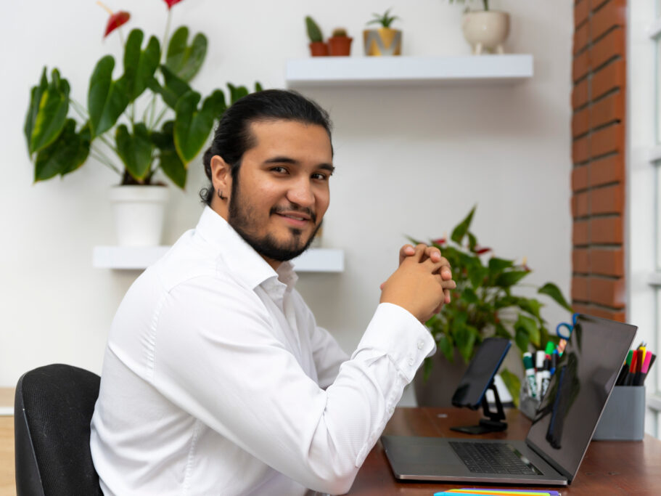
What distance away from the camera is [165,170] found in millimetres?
2397

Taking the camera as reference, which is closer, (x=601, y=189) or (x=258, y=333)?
(x=258, y=333)

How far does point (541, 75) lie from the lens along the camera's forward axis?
2472 mm

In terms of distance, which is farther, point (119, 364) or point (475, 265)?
point (475, 265)

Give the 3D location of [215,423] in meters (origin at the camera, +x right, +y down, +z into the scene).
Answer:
(-0.17, 0.26, 1.09)

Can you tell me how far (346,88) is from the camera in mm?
2484

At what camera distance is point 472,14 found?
233cm

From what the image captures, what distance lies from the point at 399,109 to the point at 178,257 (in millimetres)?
1455

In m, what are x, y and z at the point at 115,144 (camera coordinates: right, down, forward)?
(-0.72, -0.35, 2.46)

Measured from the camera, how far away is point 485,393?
1565 mm

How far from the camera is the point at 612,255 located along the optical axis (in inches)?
81.6

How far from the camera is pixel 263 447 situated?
105 cm

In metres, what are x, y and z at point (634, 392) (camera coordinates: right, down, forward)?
(0.60, 0.28, 1.44)

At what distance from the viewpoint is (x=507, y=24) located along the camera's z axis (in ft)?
7.60

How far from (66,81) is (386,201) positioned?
110 cm

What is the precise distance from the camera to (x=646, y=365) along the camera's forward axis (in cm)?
144

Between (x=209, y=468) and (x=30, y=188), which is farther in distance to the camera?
(x=30, y=188)

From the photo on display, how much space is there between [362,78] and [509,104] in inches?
21.5

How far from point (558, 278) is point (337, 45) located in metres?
1.07

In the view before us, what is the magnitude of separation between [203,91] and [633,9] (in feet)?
4.49

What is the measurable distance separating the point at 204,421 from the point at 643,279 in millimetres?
1398
